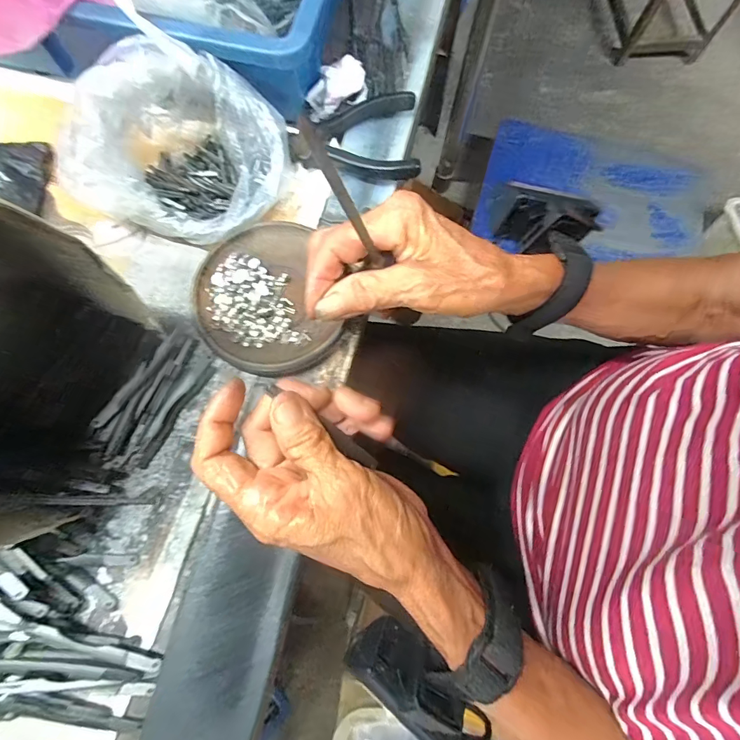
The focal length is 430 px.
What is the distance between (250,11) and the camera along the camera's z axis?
326 millimetres

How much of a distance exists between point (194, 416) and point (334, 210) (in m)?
0.189

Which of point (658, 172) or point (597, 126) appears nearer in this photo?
point (658, 172)

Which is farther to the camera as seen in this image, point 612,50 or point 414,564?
point 612,50

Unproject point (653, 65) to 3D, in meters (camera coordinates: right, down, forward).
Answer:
(0.826, -0.887, 1.242)

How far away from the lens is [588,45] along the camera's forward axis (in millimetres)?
1258

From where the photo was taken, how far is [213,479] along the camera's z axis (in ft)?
0.617

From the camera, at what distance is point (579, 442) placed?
313mm

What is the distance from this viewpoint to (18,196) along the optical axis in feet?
1.060

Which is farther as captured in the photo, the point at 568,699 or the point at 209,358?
the point at 209,358

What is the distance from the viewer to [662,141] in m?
1.141

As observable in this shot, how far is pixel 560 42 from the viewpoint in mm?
1263

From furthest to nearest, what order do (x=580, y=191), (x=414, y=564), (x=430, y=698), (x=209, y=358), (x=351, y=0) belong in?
(x=580, y=191) > (x=351, y=0) > (x=209, y=358) > (x=430, y=698) > (x=414, y=564)

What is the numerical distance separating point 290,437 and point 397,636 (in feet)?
0.412

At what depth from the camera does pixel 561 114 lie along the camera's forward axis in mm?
1198

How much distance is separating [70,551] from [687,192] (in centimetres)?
129.2

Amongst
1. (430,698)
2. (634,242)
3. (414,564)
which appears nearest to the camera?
(414,564)

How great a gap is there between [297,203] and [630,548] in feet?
1.073

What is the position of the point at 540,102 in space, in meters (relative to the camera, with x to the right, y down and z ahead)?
(0.477, -0.750, 1.195)

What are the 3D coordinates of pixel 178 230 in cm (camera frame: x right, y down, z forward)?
(-14.2, -10.3, 31.5)

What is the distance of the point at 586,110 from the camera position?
3.943 ft

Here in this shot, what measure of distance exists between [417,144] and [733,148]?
0.845 meters

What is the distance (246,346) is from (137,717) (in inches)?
8.84
